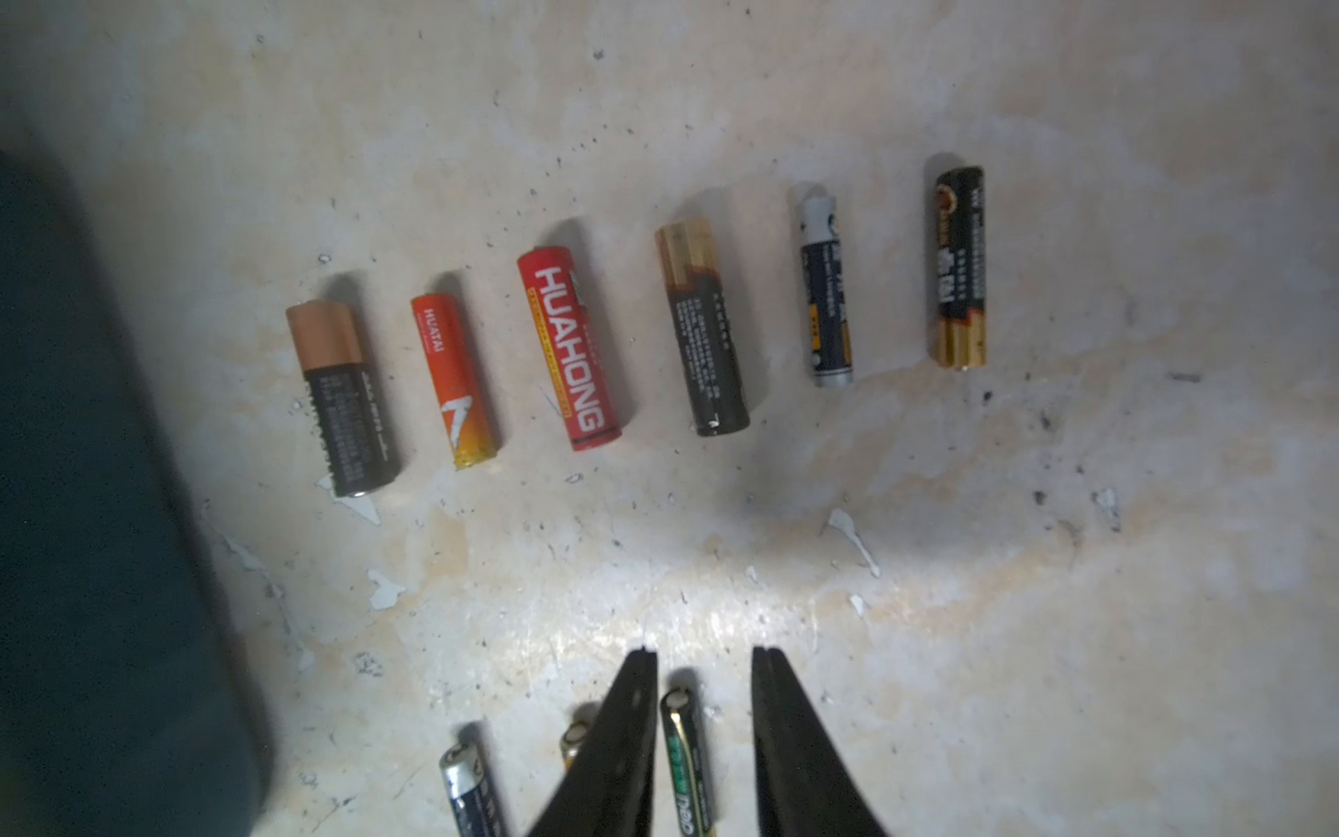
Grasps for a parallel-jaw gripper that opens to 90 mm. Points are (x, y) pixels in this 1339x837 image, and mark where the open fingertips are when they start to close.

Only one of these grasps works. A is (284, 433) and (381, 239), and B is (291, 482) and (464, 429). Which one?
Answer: A

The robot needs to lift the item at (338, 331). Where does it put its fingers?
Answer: [[303, 412], [416, 384]]

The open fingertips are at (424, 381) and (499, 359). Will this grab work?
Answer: Yes

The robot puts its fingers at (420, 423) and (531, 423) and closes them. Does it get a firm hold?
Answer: Yes

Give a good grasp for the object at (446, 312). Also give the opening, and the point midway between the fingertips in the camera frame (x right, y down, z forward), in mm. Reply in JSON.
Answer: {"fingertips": [[412, 396], [519, 367]], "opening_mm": 32, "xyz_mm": [-59, -8, 128]}

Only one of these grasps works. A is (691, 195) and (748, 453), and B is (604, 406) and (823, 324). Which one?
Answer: A

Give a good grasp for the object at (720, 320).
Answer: [[635, 349], [773, 314]]

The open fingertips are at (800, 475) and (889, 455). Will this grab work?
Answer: No

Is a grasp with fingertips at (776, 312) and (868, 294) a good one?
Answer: Yes

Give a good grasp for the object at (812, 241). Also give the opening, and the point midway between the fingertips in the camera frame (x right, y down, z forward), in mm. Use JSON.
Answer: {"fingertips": [[758, 307], [886, 287]], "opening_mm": 32, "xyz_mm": [35, -27, 119]}

